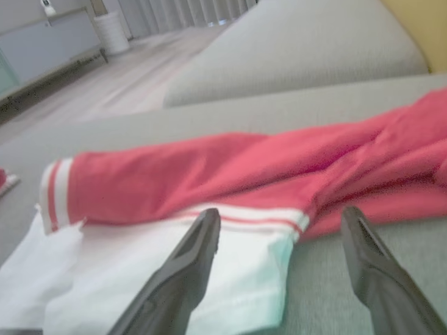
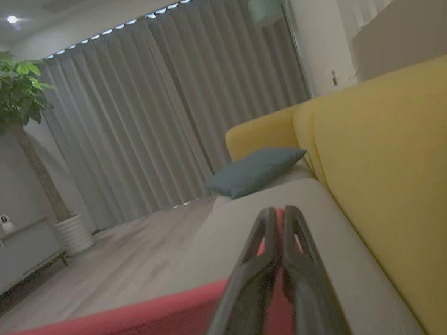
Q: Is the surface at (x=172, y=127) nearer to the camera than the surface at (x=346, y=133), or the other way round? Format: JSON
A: {"value": "surface at (x=346, y=133)"}
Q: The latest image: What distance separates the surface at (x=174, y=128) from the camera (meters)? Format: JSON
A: {"value_m": 3.67}
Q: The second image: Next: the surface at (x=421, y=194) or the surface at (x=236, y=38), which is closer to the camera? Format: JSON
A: {"value": "surface at (x=421, y=194)"}
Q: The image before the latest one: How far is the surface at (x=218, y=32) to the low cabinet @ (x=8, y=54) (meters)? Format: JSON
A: {"value_m": 1.72}
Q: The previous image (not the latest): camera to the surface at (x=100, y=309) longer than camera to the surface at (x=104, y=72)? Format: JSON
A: {"value": false}
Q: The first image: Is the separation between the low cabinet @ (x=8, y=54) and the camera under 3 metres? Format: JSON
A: {"value": true}
